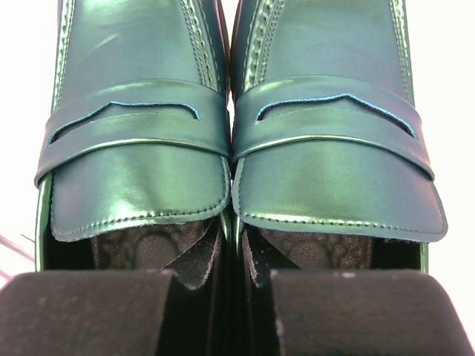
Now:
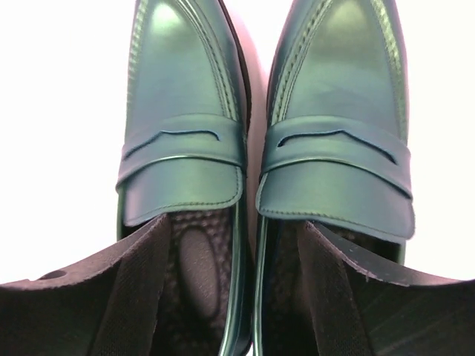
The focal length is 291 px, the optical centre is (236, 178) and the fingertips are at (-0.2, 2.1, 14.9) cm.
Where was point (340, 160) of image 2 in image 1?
[347, 137]
